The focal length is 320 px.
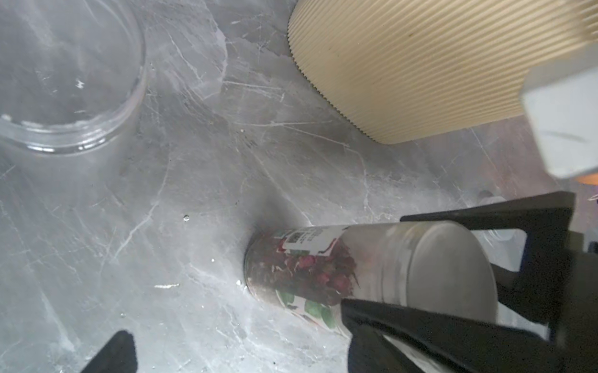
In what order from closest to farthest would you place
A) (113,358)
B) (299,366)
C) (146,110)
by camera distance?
(113,358) → (146,110) → (299,366)

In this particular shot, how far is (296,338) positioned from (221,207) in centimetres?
13.0

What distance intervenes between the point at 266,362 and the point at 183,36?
28.2cm

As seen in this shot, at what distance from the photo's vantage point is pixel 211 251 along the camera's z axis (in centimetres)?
26.6

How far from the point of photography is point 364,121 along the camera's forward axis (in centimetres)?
36.4

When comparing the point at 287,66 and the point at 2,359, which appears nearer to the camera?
the point at 2,359

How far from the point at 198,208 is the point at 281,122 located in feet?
0.389

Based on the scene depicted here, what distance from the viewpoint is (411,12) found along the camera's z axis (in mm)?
240

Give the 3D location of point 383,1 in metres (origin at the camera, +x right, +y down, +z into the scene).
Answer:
(0.061, -0.130, 0.244)

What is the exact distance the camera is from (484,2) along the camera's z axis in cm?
21.6

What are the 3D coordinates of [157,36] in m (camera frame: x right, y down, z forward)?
(-0.128, -0.126, 0.264)

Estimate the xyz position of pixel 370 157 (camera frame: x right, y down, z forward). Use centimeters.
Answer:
(7.7, -3.2, 38.3)

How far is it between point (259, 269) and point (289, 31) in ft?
0.774

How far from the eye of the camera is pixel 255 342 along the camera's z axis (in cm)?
27.7

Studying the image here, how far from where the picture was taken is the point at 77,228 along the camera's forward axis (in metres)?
0.213

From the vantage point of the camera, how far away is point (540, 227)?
0.582 ft

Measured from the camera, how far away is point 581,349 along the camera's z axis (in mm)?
107

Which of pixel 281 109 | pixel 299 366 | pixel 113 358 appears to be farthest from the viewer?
pixel 281 109

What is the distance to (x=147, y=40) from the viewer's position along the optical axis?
0.846ft

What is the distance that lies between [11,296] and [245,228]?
0.569 feet

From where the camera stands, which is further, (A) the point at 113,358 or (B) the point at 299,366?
(B) the point at 299,366

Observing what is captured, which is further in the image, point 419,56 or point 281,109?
point 281,109
